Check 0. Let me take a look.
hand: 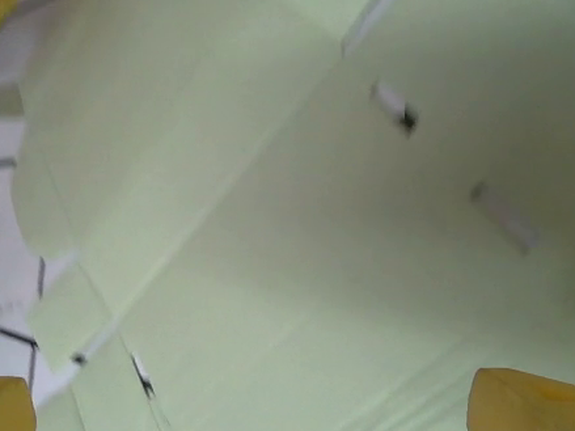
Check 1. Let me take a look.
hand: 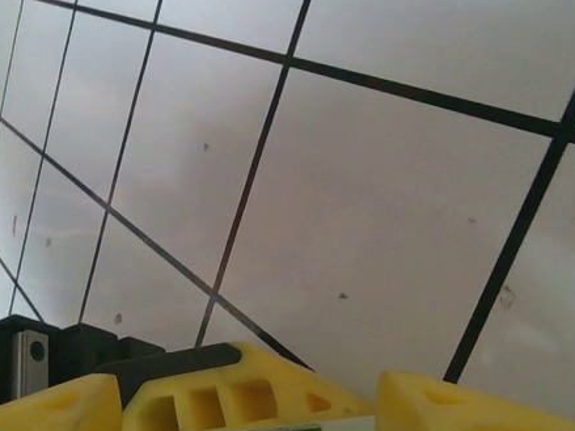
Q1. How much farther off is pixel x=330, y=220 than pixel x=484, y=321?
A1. By about 1.4 in.

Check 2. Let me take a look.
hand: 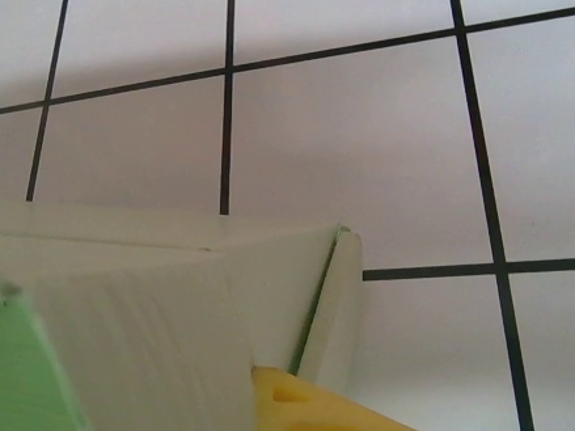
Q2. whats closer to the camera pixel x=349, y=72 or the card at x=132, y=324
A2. The closer one is the card at x=132, y=324.

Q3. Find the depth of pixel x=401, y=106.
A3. Around 8.3 in.

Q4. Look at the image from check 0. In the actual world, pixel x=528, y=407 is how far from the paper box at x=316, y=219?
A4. It comes to 3.9 in.

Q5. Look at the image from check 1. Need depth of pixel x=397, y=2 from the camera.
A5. The depth is 6.6 in.

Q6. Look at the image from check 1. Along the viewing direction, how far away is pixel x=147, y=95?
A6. The depth is 10.3 in.

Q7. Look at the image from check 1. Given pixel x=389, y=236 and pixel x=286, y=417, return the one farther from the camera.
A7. That's pixel x=389, y=236.

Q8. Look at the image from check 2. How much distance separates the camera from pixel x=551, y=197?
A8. 7.4 in.

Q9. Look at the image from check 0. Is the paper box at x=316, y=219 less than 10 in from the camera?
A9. yes

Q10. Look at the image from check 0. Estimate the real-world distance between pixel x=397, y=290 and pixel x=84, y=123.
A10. It's about 7.2 in.

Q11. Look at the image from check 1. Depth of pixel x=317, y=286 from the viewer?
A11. 7.2 in, roughly.

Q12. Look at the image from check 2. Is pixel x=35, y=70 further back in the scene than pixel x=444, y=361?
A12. yes

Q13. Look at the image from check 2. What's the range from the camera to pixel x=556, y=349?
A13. I'd estimate 6.7 in.

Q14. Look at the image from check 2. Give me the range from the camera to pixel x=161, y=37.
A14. It's about 10.0 in away.

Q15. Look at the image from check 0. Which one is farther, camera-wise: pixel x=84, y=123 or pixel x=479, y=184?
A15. Pixel x=84, y=123, it's more distant.

